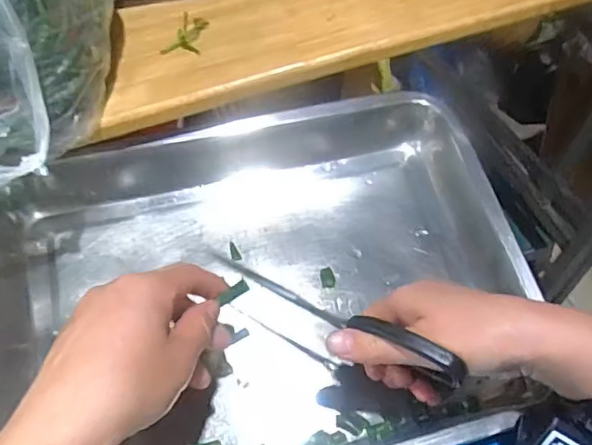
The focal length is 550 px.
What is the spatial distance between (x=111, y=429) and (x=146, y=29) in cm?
37.4

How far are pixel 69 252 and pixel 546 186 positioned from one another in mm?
845

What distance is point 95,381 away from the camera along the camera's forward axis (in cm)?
26.0

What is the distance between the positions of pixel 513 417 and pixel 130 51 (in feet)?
1.37

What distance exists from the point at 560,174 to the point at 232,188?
0.74 meters

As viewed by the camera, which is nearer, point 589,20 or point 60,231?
point 60,231

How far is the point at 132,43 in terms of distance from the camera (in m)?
0.50

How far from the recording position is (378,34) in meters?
0.46

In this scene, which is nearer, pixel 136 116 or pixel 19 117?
pixel 19 117

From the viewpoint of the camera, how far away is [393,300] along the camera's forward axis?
13.40 inches

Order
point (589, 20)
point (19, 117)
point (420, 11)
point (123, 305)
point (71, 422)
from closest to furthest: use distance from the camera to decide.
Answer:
1. point (71, 422)
2. point (123, 305)
3. point (19, 117)
4. point (420, 11)
5. point (589, 20)

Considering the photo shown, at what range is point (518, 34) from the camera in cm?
140.8

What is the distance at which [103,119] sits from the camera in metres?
0.43

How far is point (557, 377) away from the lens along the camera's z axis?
0.30 metres

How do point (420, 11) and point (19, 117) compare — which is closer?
point (19, 117)

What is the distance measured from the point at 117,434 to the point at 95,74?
268 millimetres

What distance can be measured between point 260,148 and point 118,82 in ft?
0.53

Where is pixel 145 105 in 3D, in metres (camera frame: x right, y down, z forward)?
(-0.112, -0.087, 0.437)

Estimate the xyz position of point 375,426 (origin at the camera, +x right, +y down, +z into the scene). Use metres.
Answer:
(0.057, 0.147, 0.384)

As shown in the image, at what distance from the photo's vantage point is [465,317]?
0.31 metres

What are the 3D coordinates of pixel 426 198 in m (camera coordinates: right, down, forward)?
(0.118, -0.021, 0.491)

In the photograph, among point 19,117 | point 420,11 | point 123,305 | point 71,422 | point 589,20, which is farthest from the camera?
point 589,20

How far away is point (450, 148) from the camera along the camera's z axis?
47.1 centimetres
